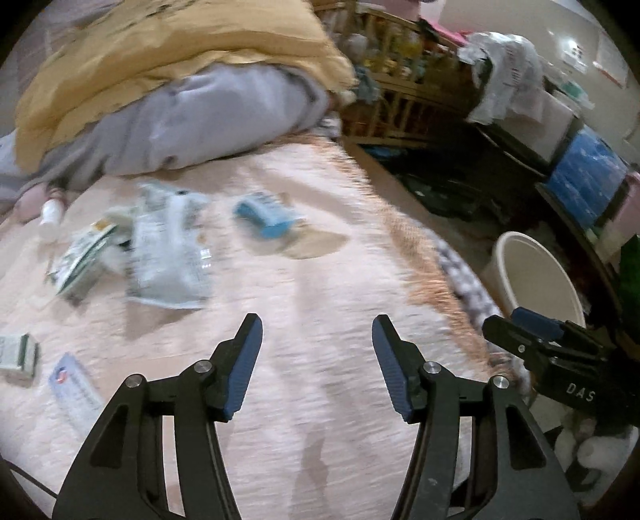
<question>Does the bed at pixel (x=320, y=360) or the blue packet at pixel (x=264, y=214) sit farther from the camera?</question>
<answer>blue packet</answer>
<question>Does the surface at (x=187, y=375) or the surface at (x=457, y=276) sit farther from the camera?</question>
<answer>surface at (x=457, y=276)</answer>
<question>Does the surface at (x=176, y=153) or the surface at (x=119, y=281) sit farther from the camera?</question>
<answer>surface at (x=176, y=153)</answer>
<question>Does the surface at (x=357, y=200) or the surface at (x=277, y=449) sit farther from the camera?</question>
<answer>surface at (x=357, y=200)</answer>
